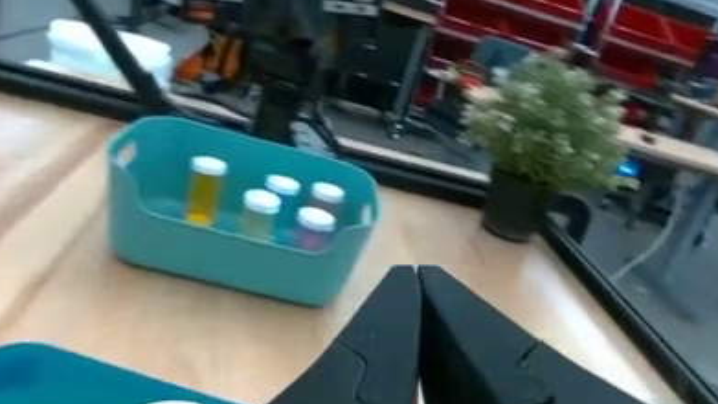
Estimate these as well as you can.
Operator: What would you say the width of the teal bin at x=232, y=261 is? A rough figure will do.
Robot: approximately 181 mm
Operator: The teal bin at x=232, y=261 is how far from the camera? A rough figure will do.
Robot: approximately 421 mm
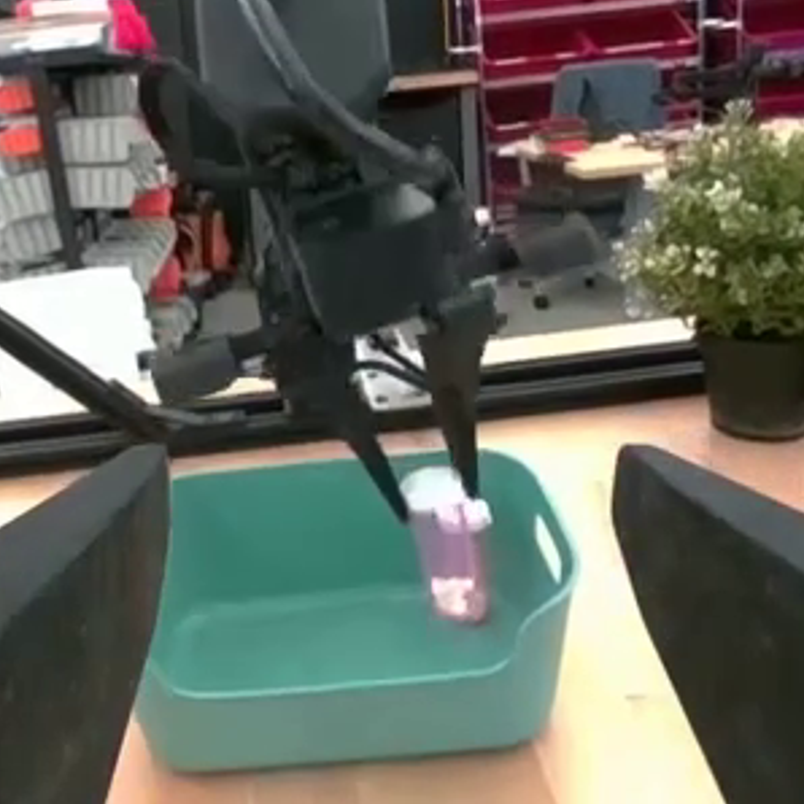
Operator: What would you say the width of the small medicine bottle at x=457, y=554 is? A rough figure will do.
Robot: approximately 32 mm
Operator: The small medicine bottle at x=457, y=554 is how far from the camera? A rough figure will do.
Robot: approximately 427 mm
